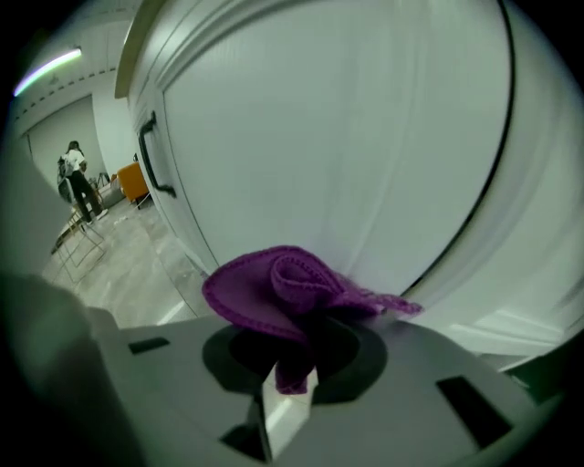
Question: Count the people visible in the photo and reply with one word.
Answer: One

Question: Estimate the distance that separates the spot at pixel column 310, row 300 and the purple cloth seen at column 273, row 291. Use a full sentence.
Answer: The spot at pixel column 310, row 300 and the purple cloth seen at column 273, row 291 are 1.0 inches apart.

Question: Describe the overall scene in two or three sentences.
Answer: A gripper holds a piece of purple fabric in front of a white panelled door with a dark handle. To the left, a room with a pale floor opens up, where a person stands near an orange piece of furniture. A bright strip light shines from the ceiling.

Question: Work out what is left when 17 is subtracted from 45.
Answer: It's 28

